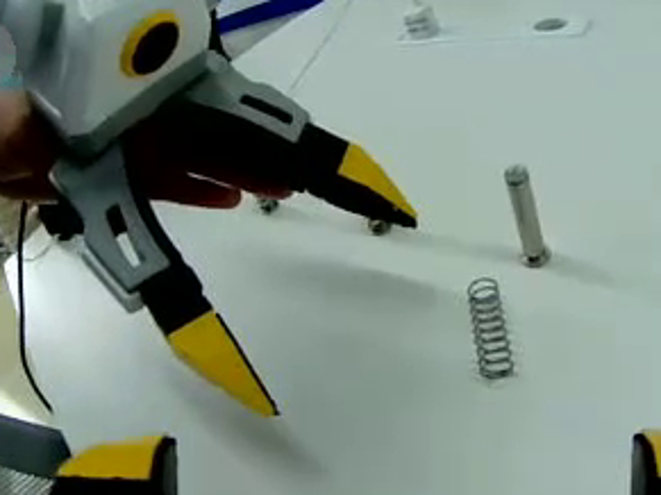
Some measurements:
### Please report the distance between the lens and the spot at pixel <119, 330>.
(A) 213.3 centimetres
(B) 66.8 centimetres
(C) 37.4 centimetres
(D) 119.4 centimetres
C

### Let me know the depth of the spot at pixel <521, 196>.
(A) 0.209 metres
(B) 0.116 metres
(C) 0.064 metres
A

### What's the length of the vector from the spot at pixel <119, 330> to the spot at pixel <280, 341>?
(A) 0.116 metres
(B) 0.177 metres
B

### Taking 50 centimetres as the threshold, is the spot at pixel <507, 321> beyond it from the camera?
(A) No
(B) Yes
A

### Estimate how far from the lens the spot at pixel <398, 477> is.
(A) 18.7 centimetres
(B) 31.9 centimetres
A

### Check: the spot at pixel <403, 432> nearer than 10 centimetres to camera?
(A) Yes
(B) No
B

